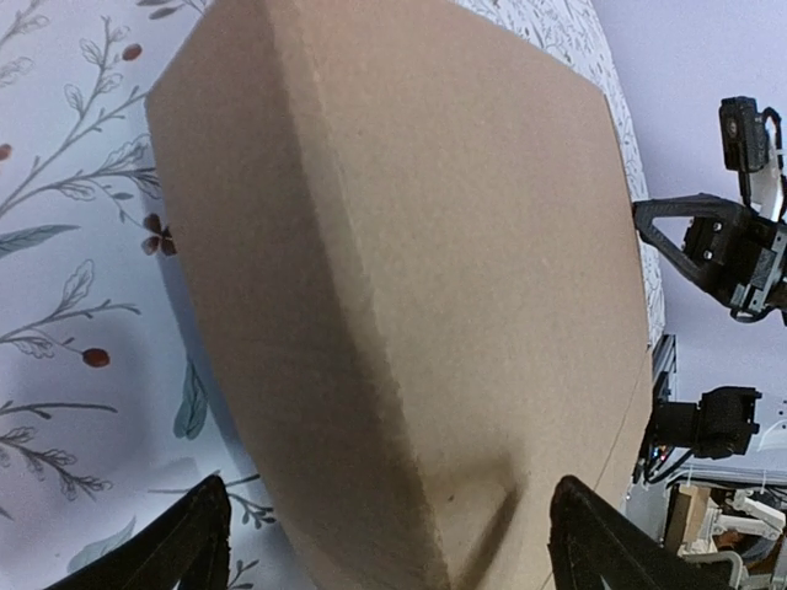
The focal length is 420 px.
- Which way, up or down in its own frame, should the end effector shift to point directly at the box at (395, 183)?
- To aim directly at the box at (395, 183), the end effector must shift, in its own frame, up.
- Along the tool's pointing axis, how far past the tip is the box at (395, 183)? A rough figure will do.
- Measured along the approach axis, the fingertips are short of the box at (395, 183) by 1cm.
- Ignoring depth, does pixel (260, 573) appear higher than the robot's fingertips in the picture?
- No.
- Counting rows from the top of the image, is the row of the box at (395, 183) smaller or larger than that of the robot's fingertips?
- The row number is smaller for the box at (395, 183).
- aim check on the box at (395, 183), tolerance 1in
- no
